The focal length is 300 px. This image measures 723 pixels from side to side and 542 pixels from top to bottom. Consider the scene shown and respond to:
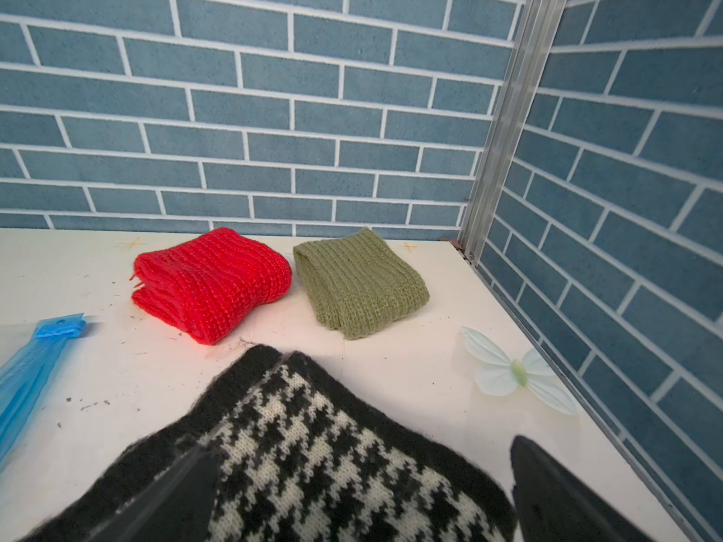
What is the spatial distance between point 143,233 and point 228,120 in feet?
0.596

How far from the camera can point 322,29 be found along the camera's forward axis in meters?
0.362

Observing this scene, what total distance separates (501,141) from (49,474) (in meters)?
0.551

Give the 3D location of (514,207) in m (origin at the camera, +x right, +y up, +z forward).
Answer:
(0.221, 0.085, 0.452)

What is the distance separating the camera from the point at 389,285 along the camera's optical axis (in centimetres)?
29.8

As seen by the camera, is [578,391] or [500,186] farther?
[500,186]

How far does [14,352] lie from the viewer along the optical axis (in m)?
0.235

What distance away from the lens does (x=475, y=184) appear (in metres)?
0.495

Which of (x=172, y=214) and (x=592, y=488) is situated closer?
(x=592, y=488)

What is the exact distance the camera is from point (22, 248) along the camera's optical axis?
13.55 inches

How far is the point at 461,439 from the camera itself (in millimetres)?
230

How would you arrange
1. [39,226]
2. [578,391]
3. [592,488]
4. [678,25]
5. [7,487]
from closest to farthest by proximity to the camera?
[7,487] < [592,488] < [678,25] < [578,391] < [39,226]

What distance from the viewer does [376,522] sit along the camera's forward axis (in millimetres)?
137

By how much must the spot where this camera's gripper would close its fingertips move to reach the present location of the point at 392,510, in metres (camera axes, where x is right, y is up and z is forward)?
(0.016, -0.052, 0.047)

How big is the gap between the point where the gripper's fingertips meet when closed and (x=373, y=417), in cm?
9.5

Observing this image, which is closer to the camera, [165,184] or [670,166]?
[670,166]

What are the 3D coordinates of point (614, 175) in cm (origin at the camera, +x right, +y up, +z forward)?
(25.0, 8.9, 31.2)

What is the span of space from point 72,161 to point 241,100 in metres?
0.226

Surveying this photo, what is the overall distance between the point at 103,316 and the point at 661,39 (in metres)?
0.549

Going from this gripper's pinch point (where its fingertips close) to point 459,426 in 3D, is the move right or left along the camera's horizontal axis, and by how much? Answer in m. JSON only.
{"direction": "right", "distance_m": 0.079}

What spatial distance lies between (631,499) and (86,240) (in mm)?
585

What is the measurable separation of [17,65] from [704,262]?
0.673 m

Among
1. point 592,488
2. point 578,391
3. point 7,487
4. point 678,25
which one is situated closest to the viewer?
point 7,487

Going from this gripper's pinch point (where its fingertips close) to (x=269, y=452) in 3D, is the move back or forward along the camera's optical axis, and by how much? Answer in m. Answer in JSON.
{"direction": "forward", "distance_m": 0.067}

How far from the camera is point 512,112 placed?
1.395 feet

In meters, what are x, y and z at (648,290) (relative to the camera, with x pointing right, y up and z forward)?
(0.256, -0.017, 0.279)

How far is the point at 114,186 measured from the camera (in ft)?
1.312
